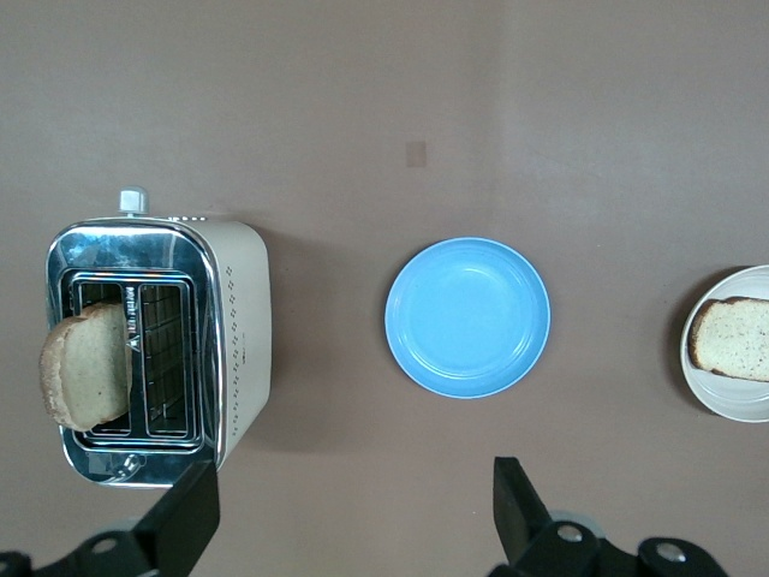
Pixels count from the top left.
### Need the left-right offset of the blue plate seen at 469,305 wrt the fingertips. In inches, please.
Right by 4.3 inches

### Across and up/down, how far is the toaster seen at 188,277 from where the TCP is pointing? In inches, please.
Left by 6.3 inches / up by 2.2 inches

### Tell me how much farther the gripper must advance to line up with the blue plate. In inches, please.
16.2 inches

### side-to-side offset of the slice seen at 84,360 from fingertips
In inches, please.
Left by 9.6 inches

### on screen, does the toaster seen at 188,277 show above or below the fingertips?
Above

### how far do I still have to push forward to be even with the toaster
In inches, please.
9.3 inches

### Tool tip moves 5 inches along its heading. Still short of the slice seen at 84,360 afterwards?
Yes

